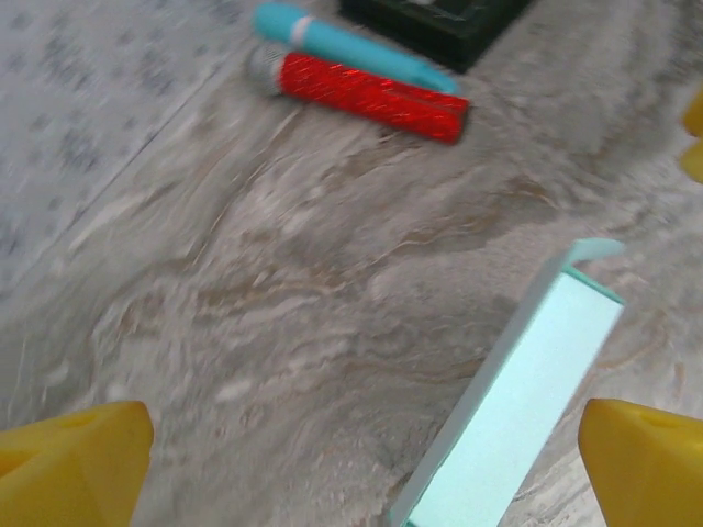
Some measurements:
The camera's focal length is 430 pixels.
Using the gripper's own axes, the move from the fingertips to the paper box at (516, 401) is 0.074 m to the right, 0.076 m down and 0.089 m forward.
